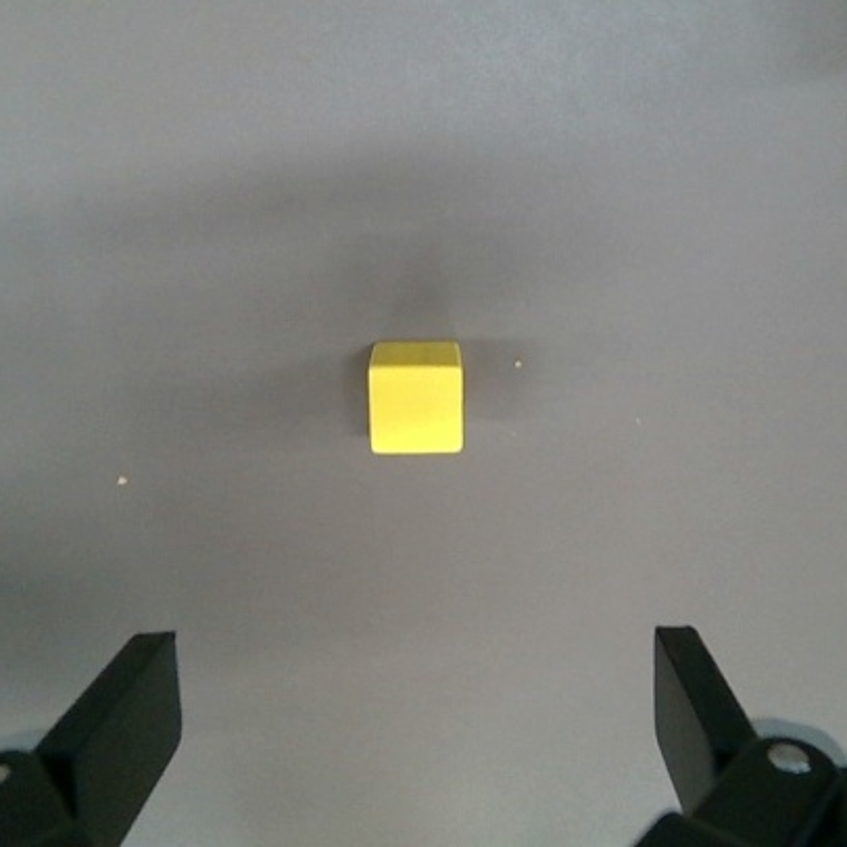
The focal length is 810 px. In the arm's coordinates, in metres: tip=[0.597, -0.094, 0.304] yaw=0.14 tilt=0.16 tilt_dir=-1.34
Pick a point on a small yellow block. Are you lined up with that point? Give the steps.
Small yellow block: pixel (416, 378)
Going straight down, the gripper lands at: (436, 306)
Error right in the image: about -0.011 m
Error up in the image: about -0.027 m
Image right, in the arm's axes = (cos(yaw), sin(yaw)) = (cos(0.14), sin(0.14)) = (0.990, 0.140)
Image up, in the arm's axes = (-sin(yaw), cos(yaw)) = (-0.140, 0.990)
Move = error right * image right + error up * image up = -0.011 * (0.990, 0.140) + (-0.027) * (-0.140, 0.990) = (-0.007, -0.028) m
Goal = tip + move = (0.597, -0.094) + (-0.007, -0.028) = (0.590, -0.122) m
Length of the move = sqrt((-0.007)^2 + (-0.028)^2) = 0.029 m
Lined up (within 0.02 m)? 0.029 >= 0.02, so no
